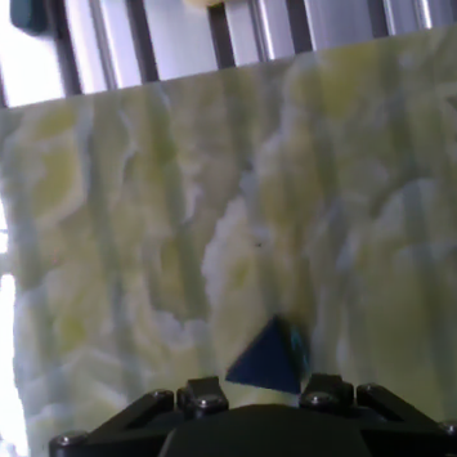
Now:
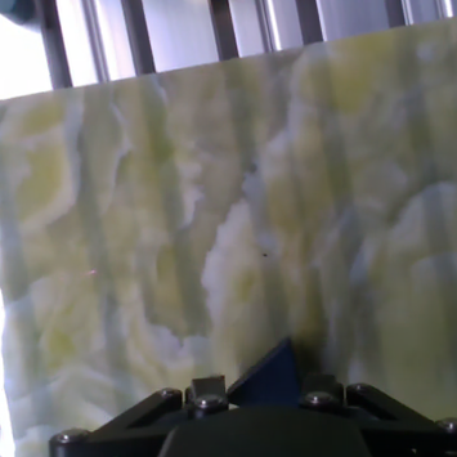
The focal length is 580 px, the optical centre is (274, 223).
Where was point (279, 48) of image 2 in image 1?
[273, 57]
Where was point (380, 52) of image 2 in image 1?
[363, 60]
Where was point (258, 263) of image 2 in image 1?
[252, 253]
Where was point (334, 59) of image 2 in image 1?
[322, 68]
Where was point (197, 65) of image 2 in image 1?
[197, 73]
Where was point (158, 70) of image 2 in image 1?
[162, 78]
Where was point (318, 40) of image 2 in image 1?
[308, 50]
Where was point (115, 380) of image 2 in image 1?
[123, 361]
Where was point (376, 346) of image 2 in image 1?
[362, 328]
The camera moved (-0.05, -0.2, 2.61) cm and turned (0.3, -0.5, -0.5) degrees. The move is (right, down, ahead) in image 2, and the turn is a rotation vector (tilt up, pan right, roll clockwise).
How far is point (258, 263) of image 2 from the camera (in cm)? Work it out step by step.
Match in image 1: (252, 253)
Lens distortion: small
With the camera's turn undone = (252, 253) rotated by (-0.3, 0.5, 0.5) degrees = (257, 256)
Parallax in y = 256 - 263 = -7 px, too small to triangulate
Depth by eye ~ 27.3 cm
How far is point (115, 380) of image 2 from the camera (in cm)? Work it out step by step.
Match in image 1: (123, 361)
Lens distortion: small
With the camera's turn undone = (123, 361) rotated by (-0.3, 0.5, 0.5) degrees = (127, 363)
Parallax in y = 363 - 380 = -17 px
Pixels from centre = 363 - 223 = 140 px
Depth = (focal length * move down - pixels from centre * move ahead) / parallax = (580 * (-0.2) - 140 * 2.61) / (-17) = (-116 - 365.4) / (-17) = -481.4 / (-17) = 28.3 cm
